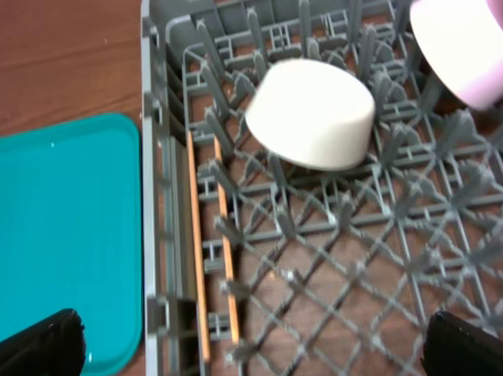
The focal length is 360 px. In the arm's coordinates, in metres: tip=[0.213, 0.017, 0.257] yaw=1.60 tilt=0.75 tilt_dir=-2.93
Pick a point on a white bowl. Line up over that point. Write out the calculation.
White bowl: pixel (312, 105)
Spot straight below the gripper: (301, 318)
Gap right in the image: about 0.020 m
Gap up in the image: about 0.158 m
Image right, in the arm's axes = (cos(yaw), sin(yaw)) = (cos(1.60), sin(1.60)) = (-0.029, 1.000)
Image up, in the arm's axes = (-sin(yaw), cos(yaw)) = (-1.000, -0.029)
Move = gap right * image right + gap up * image up = 0.020 * (-0.029, 1.000) + 0.158 * (-1.000, -0.029) = (-0.159, 0.015) m
Target = tip + move = (0.213, 0.017) + (-0.159, 0.015) = (0.054, 0.032) m
Distance to move = sqrt((-0.159)^2 + 0.015^2) = 0.160 m
Already lined up (within 0.02 m)? 0.160 >= 0.02, so no
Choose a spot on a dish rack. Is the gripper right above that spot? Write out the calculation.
Dish rack: pixel (450, 229)
Spot straight below the gripper: (301, 318)
Gap right in the image: about 0.141 m
Gap up in the image: about 0.080 m
Image right, in the arm's axes = (cos(yaw), sin(yaw)) = (cos(1.60), sin(1.60)) = (-0.029, 1.000)
Image up, in the arm's axes = (-sin(yaw), cos(yaw)) = (-1.000, -0.029)
Move = gap right * image right + gap up * image up = 0.141 * (-0.029, 1.000) + 0.080 * (-1.000, -0.029) = (-0.084, 0.139) m
Target = tip + move = (0.213, 0.017) + (-0.084, 0.139) = (0.129, 0.156) m
Distance to move = sqrt((-0.084)^2 + 0.139^2) = 0.162 m
Lined up (within 0.02 m)? 0.162 >= 0.02, so no
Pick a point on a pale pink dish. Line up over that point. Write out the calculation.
Pale pink dish: pixel (472, 33)
Spot straight below the gripper: (301, 318)
Gap right in the image: about 0.144 m
Gap up in the image: about 0.210 m
Image right, in the arm's axes = (cos(yaw), sin(yaw)) = (cos(1.60), sin(1.60)) = (-0.029, 1.000)
Image up, in the arm's axes = (-sin(yaw), cos(yaw)) = (-1.000, -0.029)
Move = gap right * image right + gap up * image up = 0.144 * (-0.029, 1.000) + 0.210 * (-1.000, -0.029) = (-0.214, 0.138) m
Target = tip + move = (0.213, 0.017) + (-0.214, 0.138) = (-0.001, 0.155) m
Distance to move = sqrt((-0.214)^2 + 0.138^2) = 0.255 m
Already lined up (within 0.02 m)? 0.255 >= 0.02, so no
